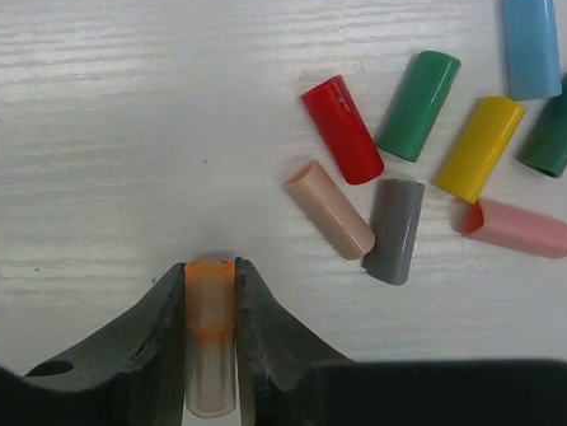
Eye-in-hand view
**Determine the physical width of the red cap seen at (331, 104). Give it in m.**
That'd be about 0.012 metres.

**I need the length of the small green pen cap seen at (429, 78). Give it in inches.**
My estimate is 1.2 inches.

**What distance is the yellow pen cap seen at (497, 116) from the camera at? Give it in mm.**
Around 143 millimetres.

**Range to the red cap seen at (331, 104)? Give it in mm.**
I'd say 142 millimetres.

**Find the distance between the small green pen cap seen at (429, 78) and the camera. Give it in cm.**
14.1 centimetres from the camera.

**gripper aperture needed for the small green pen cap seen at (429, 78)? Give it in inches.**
Probably around 0.5 inches.

